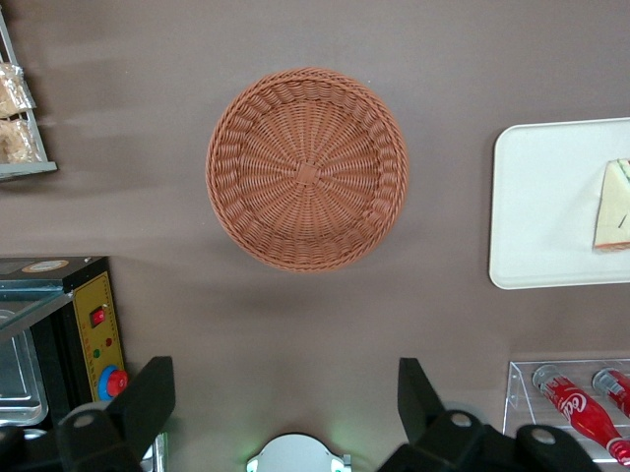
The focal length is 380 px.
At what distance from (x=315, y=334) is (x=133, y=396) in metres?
0.573

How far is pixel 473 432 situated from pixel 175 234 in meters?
0.607

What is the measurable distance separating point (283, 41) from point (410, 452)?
590mm

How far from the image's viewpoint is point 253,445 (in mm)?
736

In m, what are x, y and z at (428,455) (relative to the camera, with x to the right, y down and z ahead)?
(0.025, 0.048, 0.084)

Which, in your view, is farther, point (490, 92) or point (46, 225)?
point (46, 225)

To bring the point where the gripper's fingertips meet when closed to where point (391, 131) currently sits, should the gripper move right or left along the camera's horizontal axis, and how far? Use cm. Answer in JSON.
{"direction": "right", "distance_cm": 11.5}

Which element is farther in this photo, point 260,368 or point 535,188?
point 260,368

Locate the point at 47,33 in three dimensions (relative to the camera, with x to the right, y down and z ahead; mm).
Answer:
(-400, -307, 564)

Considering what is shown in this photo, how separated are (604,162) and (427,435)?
0.670 m

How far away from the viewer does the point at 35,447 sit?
0.101 m

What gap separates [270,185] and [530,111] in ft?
1.355

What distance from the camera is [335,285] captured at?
2.137ft

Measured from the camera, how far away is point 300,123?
0.573 m

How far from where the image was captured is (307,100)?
0.562 meters

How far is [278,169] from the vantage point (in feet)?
1.946

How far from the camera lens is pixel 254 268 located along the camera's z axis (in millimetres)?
647

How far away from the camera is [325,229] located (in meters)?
0.612

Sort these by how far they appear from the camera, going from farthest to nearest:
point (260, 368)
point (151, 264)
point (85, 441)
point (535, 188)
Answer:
point (260, 368) > point (151, 264) > point (535, 188) > point (85, 441)

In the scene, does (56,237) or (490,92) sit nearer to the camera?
(490,92)

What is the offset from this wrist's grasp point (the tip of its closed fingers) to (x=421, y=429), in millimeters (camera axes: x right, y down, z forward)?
(44, 4, -49)

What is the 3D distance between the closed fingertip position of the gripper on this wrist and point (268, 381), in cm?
58.0

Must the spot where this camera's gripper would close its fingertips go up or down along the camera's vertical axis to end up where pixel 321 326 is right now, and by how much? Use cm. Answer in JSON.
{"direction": "down", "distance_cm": 9.8}

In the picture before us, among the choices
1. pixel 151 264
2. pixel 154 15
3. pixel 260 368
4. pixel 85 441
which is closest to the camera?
pixel 85 441

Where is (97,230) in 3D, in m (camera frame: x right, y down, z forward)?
(-0.368, -0.018, 0.636)

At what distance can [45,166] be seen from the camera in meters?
0.584

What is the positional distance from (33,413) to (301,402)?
43.4cm
